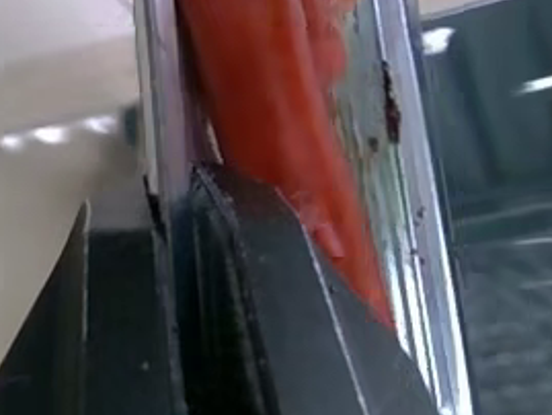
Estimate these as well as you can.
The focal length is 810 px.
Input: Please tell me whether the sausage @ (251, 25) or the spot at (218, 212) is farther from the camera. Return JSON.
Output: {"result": "sausage @ (251, 25)"}
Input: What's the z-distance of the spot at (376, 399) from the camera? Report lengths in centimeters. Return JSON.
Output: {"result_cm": 6.5}
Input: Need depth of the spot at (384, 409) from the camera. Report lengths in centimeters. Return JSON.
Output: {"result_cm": 6.5}
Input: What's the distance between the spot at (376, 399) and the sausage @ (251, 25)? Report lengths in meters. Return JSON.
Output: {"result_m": 0.052}
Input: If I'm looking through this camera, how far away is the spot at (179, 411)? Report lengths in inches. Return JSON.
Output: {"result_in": 2.4}
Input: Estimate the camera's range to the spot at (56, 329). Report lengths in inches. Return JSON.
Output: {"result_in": 2.6}
